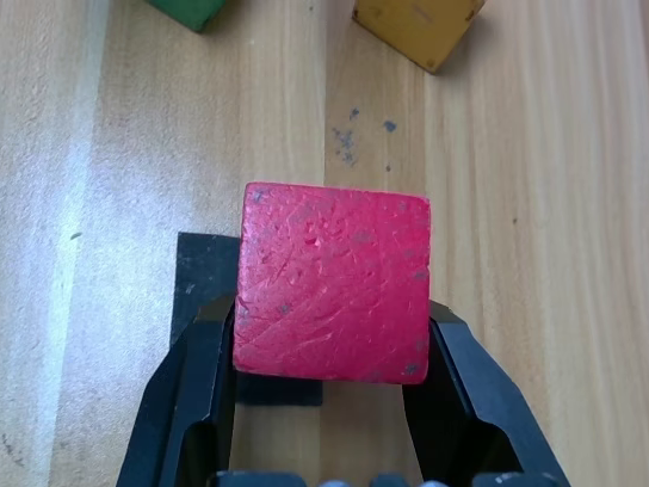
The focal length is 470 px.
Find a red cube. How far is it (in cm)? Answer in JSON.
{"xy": [331, 283], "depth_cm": 10.0}
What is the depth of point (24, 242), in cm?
14.7
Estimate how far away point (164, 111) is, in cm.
16.5
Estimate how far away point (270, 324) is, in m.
0.10
